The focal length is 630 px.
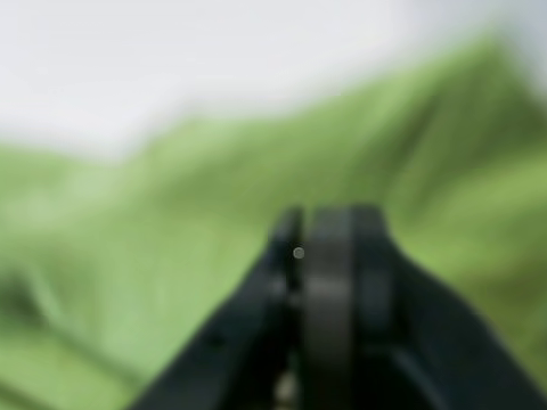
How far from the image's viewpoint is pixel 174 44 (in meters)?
0.21

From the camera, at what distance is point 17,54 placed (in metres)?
0.23

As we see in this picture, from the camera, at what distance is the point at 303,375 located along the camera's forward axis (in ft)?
0.30

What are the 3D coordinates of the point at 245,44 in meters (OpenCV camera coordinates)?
(-0.007, -0.048, 0.200)

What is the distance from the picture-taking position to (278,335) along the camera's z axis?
0.301 ft

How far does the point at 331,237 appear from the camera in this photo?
9.8cm

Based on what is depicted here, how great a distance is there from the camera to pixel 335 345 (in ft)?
0.29

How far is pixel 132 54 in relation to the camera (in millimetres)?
215

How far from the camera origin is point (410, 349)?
0.266ft

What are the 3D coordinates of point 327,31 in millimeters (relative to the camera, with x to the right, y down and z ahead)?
(17, -50, 190)

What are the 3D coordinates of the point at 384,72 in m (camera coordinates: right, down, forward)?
(0.032, -0.037, 0.179)

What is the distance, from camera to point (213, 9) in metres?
0.21
